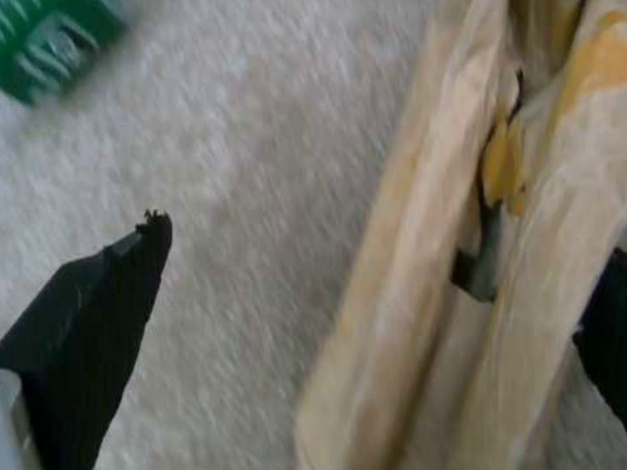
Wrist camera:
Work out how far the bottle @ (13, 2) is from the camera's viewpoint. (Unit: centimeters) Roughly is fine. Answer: Maybe 18 centimeters.
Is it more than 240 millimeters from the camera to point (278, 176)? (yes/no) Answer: no
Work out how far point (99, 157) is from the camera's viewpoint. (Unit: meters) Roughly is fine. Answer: The camera is 0.21 meters from point (99, 157).
